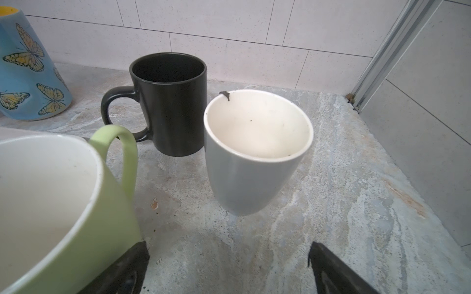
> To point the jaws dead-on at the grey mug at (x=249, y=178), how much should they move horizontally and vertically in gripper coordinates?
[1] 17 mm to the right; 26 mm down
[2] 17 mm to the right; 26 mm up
2
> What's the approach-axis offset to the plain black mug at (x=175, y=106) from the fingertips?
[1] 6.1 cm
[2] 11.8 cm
2
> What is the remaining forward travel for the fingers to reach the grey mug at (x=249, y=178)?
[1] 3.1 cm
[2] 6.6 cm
1
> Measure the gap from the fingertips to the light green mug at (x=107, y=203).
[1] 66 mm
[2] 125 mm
1
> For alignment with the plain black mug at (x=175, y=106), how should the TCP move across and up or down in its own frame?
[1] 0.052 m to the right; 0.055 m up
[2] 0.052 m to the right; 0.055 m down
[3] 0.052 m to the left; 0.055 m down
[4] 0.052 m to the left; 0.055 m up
4
